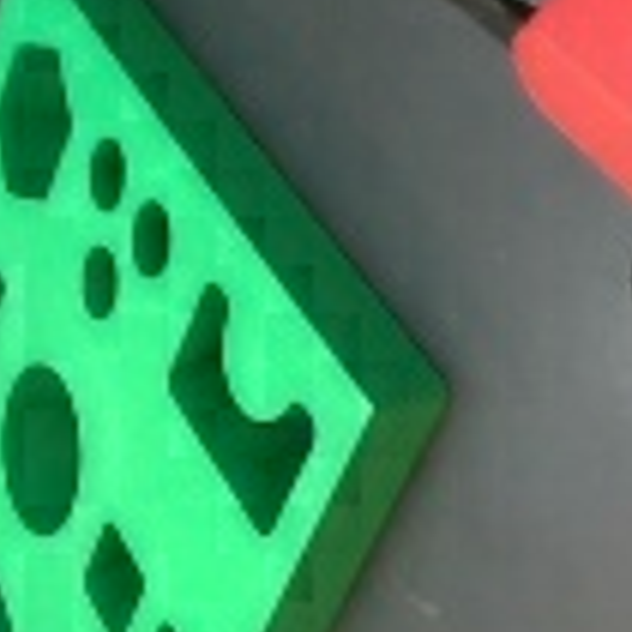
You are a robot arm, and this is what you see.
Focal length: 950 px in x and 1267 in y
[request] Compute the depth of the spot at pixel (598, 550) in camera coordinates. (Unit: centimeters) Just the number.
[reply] 30.1
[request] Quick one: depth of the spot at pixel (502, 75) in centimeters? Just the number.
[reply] 31.8
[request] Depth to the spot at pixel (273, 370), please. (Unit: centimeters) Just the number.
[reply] 31.9
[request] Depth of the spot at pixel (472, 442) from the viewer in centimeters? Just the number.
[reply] 32.9
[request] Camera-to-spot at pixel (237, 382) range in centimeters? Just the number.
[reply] 32.9
